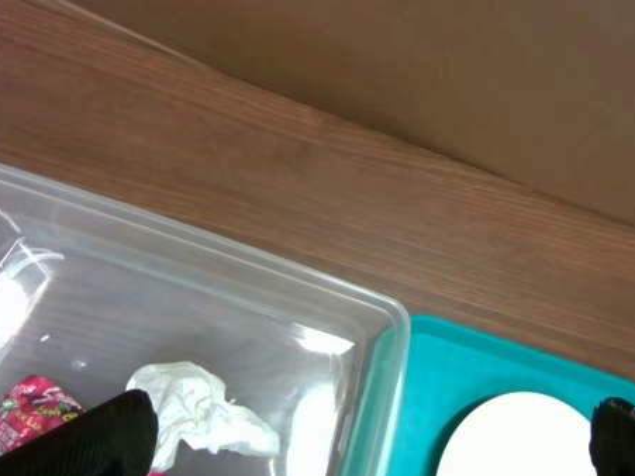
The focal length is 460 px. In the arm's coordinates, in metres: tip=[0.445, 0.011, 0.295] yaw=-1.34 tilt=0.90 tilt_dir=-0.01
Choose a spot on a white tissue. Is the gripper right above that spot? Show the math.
White tissue: at (200, 420)
Going straight down, the gripper lands at: (266, 441)
Gap right in the image ≈ -0.047 m
Gap up in the image ≈ 0.012 m
Image right, in the arm's axes = (cos(yaw), sin(yaw)) = (cos(-1.34), sin(-1.34)) = (0.229, -0.973)
Image up, in the arm's axes = (-sin(yaw), cos(yaw)) = (0.973, 0.229)
Move = gap right × image right + gap up × image up = -0.047 × (0.229, -0.973) + 0.012 × (0.973, 0.229) = (0.001, 0.048) m
Target = tip + move = (0.445, 0.011) + (0.001, 0.048) = (0.446, 0.059) m
Length of the move = √(0.001² + 0.048²) = 0.048 m
Lined up (within 0.02 m)? 0.048 ≥ 0.02, so no
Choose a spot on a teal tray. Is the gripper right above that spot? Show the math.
Teal tray: at (469, 366)
Going straight down, the gripper lands at: (266, 441)
Gap right in the image ≈ 0.181 m
Gap up in the image ≈ 0.068 m
Image right, in the arm's axes = (cos(yaw), sin(yaw)) = (cos(-1.34), sin(-1.34)) = (0.229, -0.973)
Image up, in the arm's axes = (-sin(yaw), cos(yaw)) = (0.973, 0.229)
Move = gap right × image right + gap up × image up = 0.181 × (0.229, -0.973) + 0.068 × (0.973, 0.229) = (0.108, -0.161) m
Target = tip + move = (0.445, 0.011) + (0.108, -0.161) = (0.553, -0.150) m
Length of the move = √(0.108² + (-0.161)²) = 0.194 m
Lined up (within 0.02 m)? 0.194 ≥ 0.02, so no
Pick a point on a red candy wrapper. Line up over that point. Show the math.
Red candy wrapper: at (38, 407)
Going straight down, the gripper lands at: (266, 441)
Gap right in the image ≈ -0.153 m
Gap up in the image ≈ 0.018 m
Image right, in the arm's axes = (cos(yaw), sin(yaw)) = (cos(-1.34), sin(-1.34)) = (0.229, -0.973)
Image up, in the arm's axes = (-sin(yaw), cos(yaw)) = (0.973, 0.229)
Move = gap right × image right + gap up × image up = -0.153 × (0.229, -0.973) + 0.018 × (0.973, 0.229) = (-0.018, 0.153) m
Target = tip + move = (0.445, 0.011) + (-0.018, 0.153) = (0.427, 0.164) m
Length of the move = √((-0.018)² + 0.153²) = 0.154 m
Lined up before moving (within 0.02 m)? 0.154 ≥ 0.02, so no
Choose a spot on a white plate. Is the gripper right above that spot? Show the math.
White plate: at (517, 452)
Going straight down, the gripper lands at: (266, 441)
Gap right in the image ≈ 0.225 m
Gap up in the image ≈ -0.006 m
Image right, in the arm's axes = (cos(yaw), sin(yaw)) = (cos(-1.34), sin(-1.34)) = (0.229, -0.973)
Image up, in the arm's axes = (-sin(yaw), cos(yaw)) = (0.973, 0.229)
Move = gap right × image right + gap up × image up = 0.225 × (0.229, -0.973) + (-0.006) × (0.973, 0.229) = (0.046, -0.220) m
Target = tip + move = (0.445, 0.011) + (0.046, -0.220) = (0.491, -0.209) m
Length of the move = √(0.046² + (-0.220)²) = 0.225 m
Lined up (within 0.02 m)? 0.225 ≥ 0.02, so no
